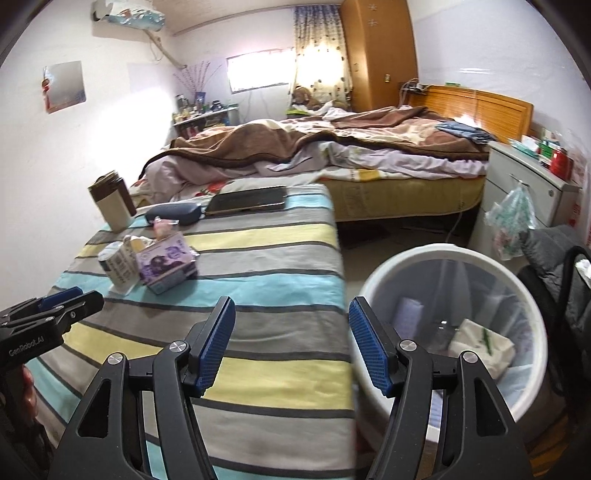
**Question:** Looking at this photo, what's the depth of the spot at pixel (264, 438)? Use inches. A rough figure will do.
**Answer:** 5

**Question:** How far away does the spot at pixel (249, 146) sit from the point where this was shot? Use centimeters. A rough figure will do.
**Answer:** 89

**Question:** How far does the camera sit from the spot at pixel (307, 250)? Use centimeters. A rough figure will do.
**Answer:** 28

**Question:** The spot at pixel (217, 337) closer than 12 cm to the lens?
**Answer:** yes

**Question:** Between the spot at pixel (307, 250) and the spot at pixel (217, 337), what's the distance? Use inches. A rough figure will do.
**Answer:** 8

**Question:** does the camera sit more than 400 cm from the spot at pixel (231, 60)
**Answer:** no

